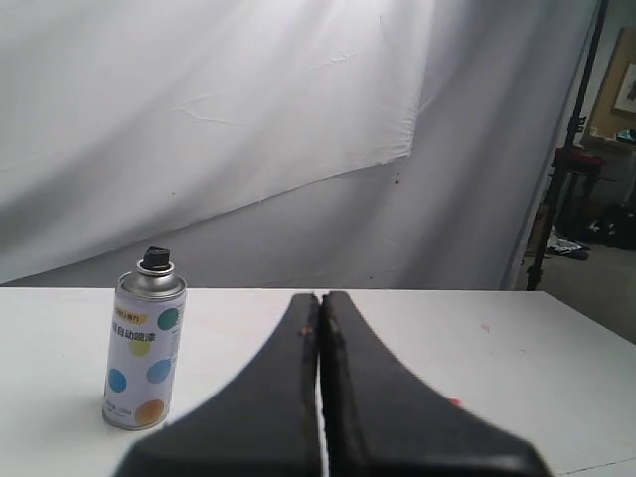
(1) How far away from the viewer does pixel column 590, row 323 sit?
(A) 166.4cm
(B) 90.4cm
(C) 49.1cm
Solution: B
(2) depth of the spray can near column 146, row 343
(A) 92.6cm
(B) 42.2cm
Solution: B
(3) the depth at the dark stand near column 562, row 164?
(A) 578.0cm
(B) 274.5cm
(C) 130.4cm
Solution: C
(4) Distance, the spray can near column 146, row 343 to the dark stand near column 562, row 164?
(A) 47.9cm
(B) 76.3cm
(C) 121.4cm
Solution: C
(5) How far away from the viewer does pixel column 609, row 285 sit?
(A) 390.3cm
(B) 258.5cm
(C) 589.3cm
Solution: A
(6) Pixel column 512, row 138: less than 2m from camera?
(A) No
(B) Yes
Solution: B
